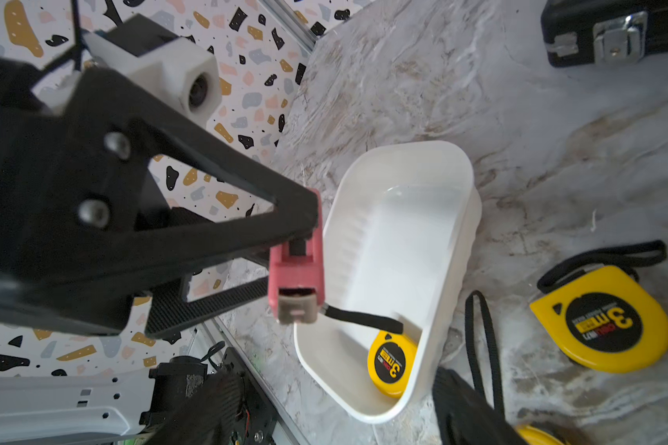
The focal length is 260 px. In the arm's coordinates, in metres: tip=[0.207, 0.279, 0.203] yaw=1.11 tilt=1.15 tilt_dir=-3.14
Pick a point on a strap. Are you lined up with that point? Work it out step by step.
Strap: at (640, 255)
Where the gripper would land if it went straight down: (501, 387)
Error right in the image: about 0.107 m
Error up in the image: about 0.075 m
Image right, in the arm's axes = (cos(yaw), sin(yaw)) = (cos(1.11), sin(1.11)) = (0.445, 0.896)
Image up, in the arm's axes = (-sin(yaw), cos(yaw)) = (-0.896, 0.445)
Move = error right * image right + error up * image up = 0.107 * (0.445, 0.896) + 0.075 * (-0.896, 0.445) = (-0.020, 0.129) m
Goal = tip + move = (0.207, 0.279) + (-0.020, 0.129) = (0.187, 0.408) m
Length of the move = sqrt((-0.020)^2 + 0.129^2) = 0.131 m
Lined up (within 0.02 m)? 0.131 >= 0.02, so no
